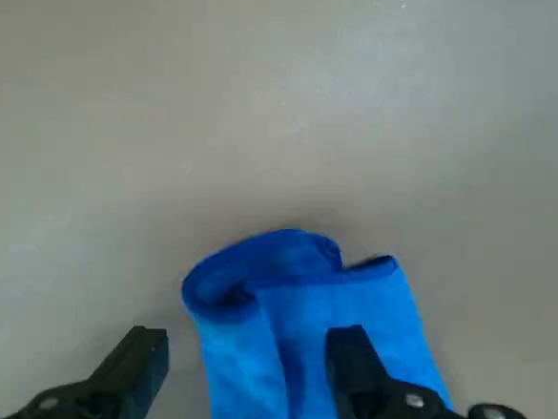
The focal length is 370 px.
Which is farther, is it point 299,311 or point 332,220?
point 332,220

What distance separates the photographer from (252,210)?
18.6 centimetres

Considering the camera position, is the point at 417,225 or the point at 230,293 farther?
the point at 417,225

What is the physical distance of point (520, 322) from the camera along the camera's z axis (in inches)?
7.79

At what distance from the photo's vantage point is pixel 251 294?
0.537ft

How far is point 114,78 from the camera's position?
0.177 metres

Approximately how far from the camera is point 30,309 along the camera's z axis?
187 millimetres

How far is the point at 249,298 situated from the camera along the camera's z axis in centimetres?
16.4

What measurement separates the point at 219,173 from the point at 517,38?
15.9cm

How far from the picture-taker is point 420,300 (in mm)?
194

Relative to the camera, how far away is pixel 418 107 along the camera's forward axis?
184 millimetres

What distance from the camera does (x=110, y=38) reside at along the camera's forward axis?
175 mm

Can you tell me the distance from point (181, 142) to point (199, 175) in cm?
1.8

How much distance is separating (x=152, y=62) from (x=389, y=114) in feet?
0.387

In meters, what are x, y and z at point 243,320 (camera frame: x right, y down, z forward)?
(-0.015, 0.047, 0.155)

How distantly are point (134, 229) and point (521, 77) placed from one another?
0.678 ft

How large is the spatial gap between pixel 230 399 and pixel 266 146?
0.398 ft

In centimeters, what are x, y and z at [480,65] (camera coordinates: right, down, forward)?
(9.9, -7.1, 18.3)

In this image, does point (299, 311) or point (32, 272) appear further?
point (32, 272)

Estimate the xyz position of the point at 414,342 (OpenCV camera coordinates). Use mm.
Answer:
(64, 63, 173)

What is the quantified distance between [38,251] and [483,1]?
25.2 cm
